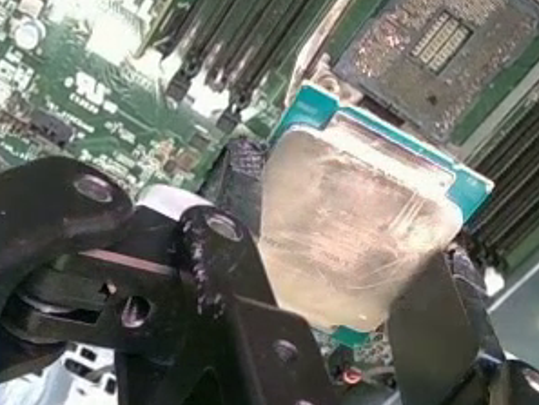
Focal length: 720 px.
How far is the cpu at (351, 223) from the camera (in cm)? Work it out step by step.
Physical size ~ 3.9 cm
Endpoints: (264, 170), (420, 264)
Size in pixels = sqrt((420 - 264)**2 + (264 - 170)**2) = 182 px
Depth = focal length * physical size / size in pixels = 720 * 3.9 / 182 = 15.4 cm
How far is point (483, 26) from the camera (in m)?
0.246
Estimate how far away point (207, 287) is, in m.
0.097
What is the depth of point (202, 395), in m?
0.092
